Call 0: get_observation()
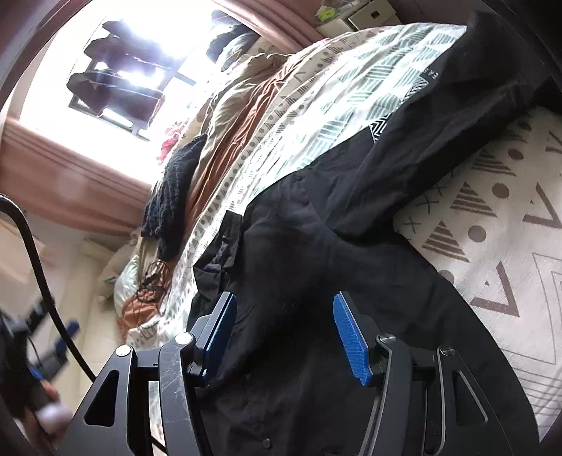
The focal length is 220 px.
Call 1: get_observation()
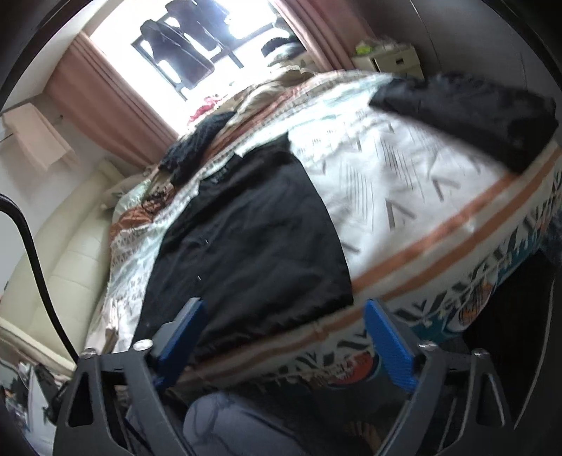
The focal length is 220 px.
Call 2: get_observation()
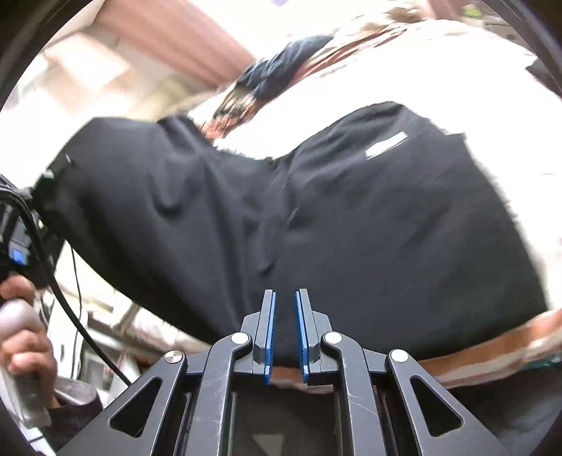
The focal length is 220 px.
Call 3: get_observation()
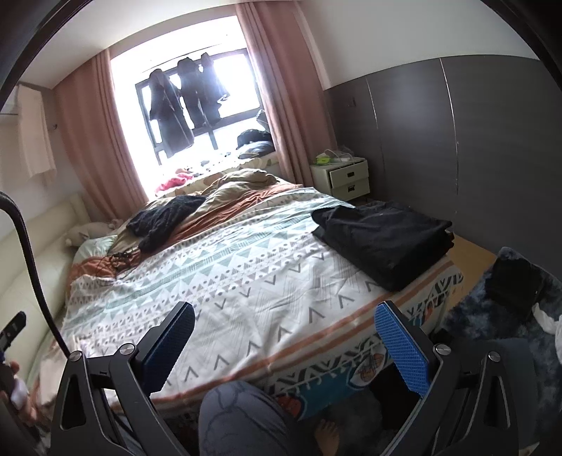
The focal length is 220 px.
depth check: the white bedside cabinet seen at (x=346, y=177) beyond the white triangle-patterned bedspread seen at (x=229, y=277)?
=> Yes.
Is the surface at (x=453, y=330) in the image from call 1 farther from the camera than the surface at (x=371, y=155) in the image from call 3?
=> No.
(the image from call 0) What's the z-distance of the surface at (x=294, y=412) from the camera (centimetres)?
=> 16.7 cm.
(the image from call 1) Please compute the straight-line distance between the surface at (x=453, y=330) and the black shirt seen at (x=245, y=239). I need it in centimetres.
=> 39.3 cm.
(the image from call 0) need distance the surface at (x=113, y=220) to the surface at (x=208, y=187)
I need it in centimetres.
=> 121.3 cm.
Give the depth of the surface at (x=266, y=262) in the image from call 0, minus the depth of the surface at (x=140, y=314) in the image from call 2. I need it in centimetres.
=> -16.7 cm.
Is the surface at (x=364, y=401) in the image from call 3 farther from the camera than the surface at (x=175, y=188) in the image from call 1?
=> No.
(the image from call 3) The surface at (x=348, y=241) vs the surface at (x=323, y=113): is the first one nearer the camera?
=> Yes.
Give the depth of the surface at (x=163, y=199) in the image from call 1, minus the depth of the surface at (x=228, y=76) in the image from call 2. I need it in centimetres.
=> -26.3 cm.
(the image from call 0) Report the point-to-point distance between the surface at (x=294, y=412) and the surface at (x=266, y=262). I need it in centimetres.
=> 18.9 cm.
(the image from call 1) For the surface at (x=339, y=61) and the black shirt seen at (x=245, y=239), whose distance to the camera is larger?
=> The surface at (x=339, y=61).
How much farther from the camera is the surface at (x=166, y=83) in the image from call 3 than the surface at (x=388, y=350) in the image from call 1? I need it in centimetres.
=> 151.3 cm.
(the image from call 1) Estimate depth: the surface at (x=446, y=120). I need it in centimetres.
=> 22.4 cm.
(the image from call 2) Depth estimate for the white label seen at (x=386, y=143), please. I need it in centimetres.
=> 23.1 cm.
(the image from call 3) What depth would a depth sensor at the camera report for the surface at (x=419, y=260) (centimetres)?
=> 45.9 cm.
